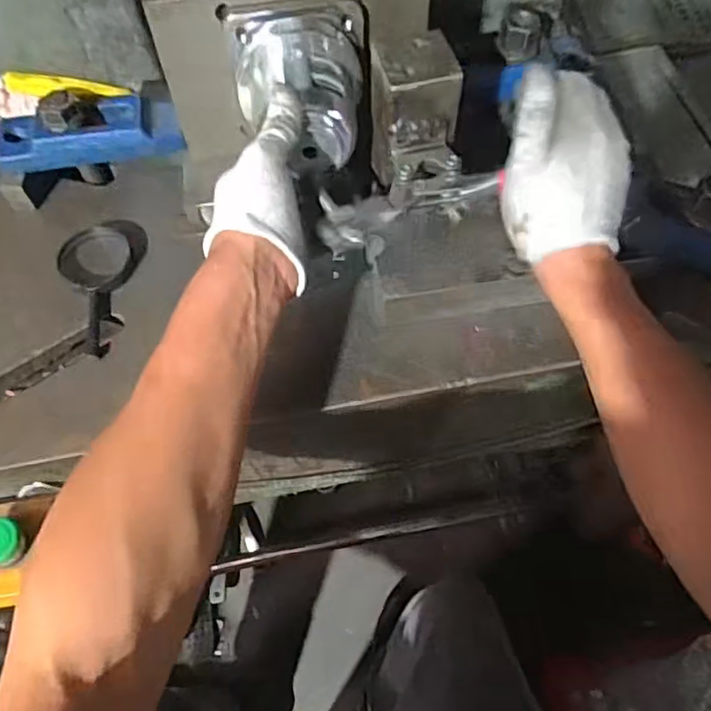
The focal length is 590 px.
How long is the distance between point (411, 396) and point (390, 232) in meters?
0.126

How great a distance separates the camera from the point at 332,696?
0.999 meters

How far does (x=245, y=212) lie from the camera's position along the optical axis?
1.146 ft

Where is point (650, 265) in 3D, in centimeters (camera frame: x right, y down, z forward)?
(21.9, -6.6, 45.5)

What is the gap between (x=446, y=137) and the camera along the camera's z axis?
0.418 m

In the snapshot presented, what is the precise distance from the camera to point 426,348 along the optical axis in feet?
1.536

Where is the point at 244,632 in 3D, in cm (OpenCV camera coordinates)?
(-20.3, 50.6, 104.8)

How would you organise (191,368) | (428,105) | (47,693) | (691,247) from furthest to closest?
(691,247) > (428,105) > (191,368) > (47,693)

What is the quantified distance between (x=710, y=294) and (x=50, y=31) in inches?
23.79

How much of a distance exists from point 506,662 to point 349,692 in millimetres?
554

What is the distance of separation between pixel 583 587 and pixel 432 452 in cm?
74.1

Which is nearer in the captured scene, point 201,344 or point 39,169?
point 201,344

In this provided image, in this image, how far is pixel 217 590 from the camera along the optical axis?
3.451 feet

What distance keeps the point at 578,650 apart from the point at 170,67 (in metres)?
1.168

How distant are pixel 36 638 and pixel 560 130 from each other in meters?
0.391

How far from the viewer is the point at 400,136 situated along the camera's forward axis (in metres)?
0.411

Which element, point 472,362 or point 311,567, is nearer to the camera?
point 472,362

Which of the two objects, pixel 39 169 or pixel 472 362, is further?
pixel 39 169

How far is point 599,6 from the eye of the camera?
5.627 ft

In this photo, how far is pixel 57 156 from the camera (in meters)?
0.508

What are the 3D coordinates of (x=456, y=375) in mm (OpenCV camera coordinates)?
(77, 16, 459)

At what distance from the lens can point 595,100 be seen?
37.1cm

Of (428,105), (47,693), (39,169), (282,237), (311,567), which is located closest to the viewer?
(47,693)
